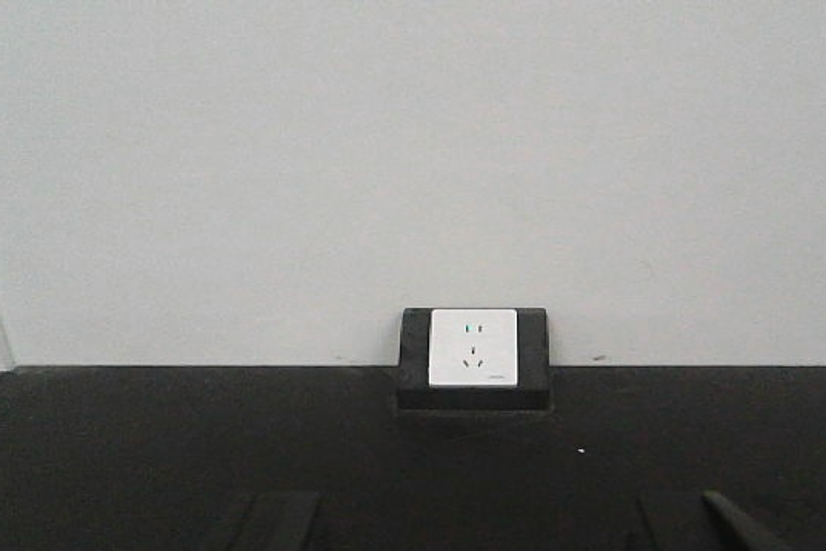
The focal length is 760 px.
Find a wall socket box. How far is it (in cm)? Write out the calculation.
Pixel: (466, 357)
Edges: (400, 359), (548, 359)
Size in the image = 548 - 400 = 148 px
True size: about 14.4 cm
Distance from the camera = focal length * true size / size in the image = 760 * 14.4 / 148 = 73.9 cm
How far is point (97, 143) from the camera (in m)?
0.712
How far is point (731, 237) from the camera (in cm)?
73.7
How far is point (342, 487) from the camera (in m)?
0.632
